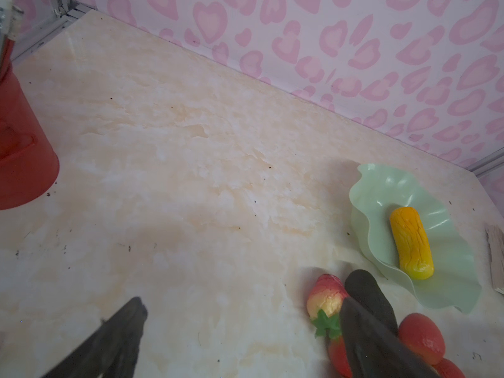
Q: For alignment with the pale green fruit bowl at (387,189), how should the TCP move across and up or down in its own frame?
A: Move 27.9 centimetres right and 9.2 centimetres down.
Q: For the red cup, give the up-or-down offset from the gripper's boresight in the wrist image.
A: It's 3.2 centimetres up.
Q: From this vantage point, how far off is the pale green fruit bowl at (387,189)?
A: Roughly 39.6 centimetres.
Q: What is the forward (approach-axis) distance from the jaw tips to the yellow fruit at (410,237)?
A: Close to 20.8 centimetres.
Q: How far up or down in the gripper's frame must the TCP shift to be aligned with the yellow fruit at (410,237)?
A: Shift 13.1 centimetres down.
